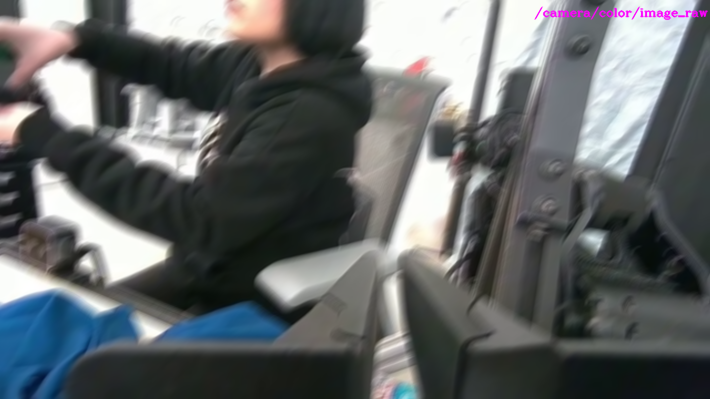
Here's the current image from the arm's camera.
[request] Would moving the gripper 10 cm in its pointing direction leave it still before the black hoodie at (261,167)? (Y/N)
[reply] Y.
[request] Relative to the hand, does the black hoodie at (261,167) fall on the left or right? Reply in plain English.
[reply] left
